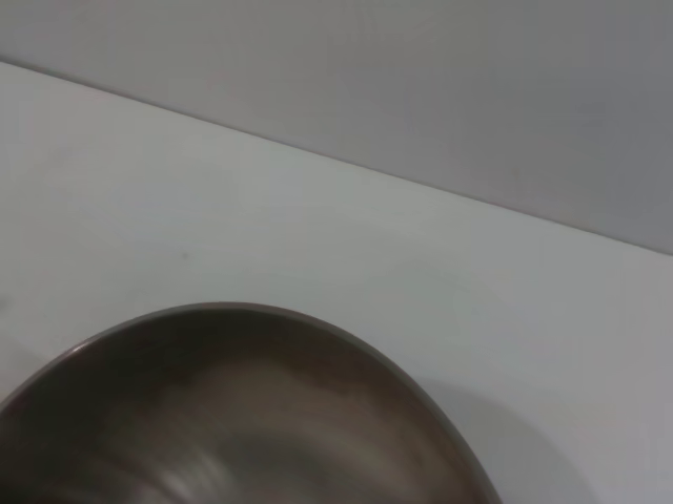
| pixel (x=546, y=285) z-depth | 36.7 cm |
| pixel (x=532, y=303) z-depth | 35.9 cm |
| pixel (x=220, y=282) z-depth | 38.8 cm |
| pixel (x=212, y=177) z-depth | 45.2 cm |
| pixel (x=303, y=266) z-depth | 39.1 cm |
| pixel (x=539, y=226) z-depth | 39.4 cm |
| camera depth of pixel (x=452, y=268) | 38.0 cm |
